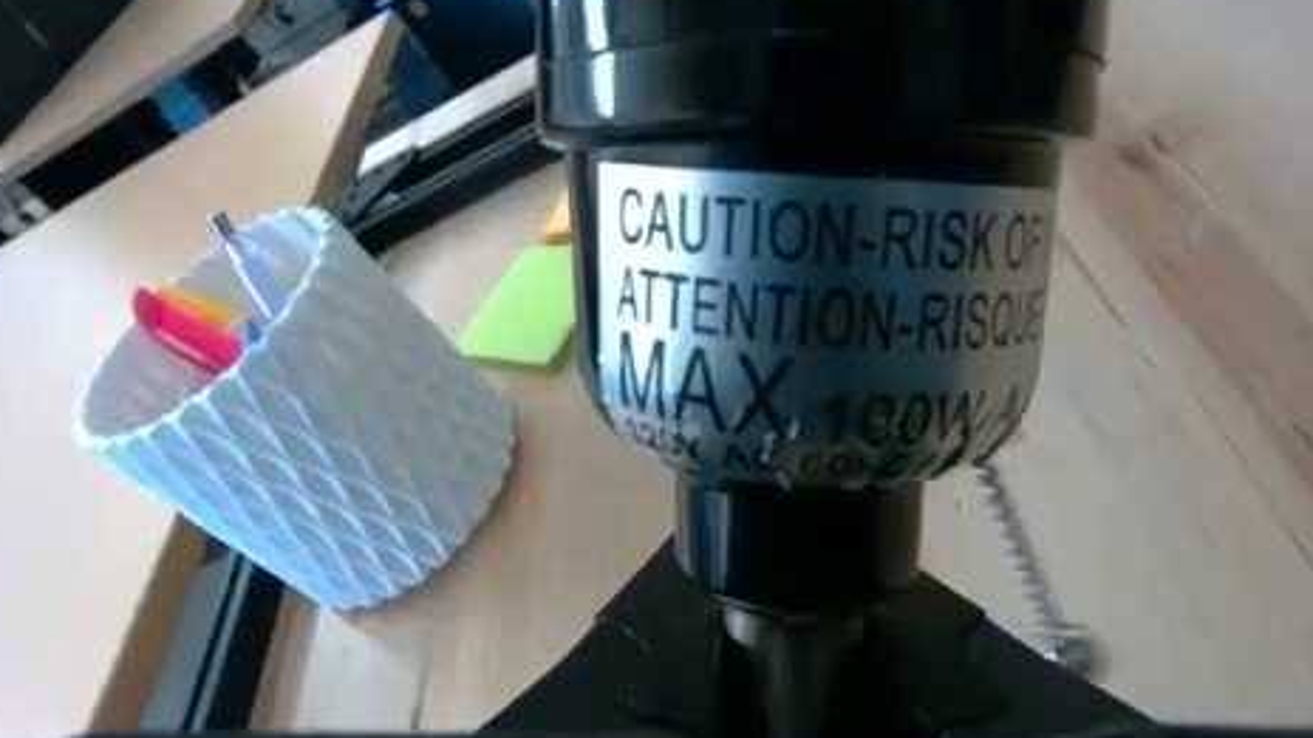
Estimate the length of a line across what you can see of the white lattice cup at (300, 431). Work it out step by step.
True span ≈ 10.8 cm
Edge pixels: (202, 525), (422, 317)
Apparent span = √((422 − 202)² + (525 − 317)²) = 303 px
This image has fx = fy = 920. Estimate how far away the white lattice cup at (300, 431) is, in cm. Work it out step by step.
Depth = focal length × true span ÷ apparent span = 920 × 10.8 ÷ 303 = 32.8 cm
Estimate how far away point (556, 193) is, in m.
0.539
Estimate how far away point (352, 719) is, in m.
0.342
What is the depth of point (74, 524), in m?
0.608
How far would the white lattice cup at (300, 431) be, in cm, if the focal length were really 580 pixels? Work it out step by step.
Depth = focal length × true span ÷ apparent span = 580 × 10.8 ÷ 303 = 20.7 cm
